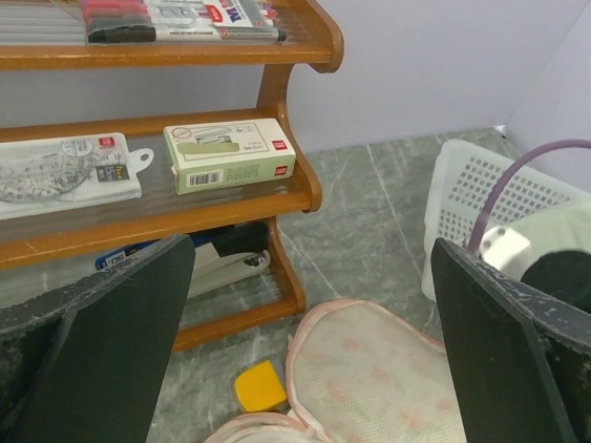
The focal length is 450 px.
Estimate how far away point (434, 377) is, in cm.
51.5
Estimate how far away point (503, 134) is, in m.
0.94
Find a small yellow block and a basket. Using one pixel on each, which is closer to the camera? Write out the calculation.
Small yellow block: pixel (260, 393), depth ≈ 43.4 cm
Basket: pixel (470, 167), depth ≈ 65.1 cm
Comparison: 43.4 < 65.1
Closer: small yellow block
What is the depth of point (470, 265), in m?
0.12
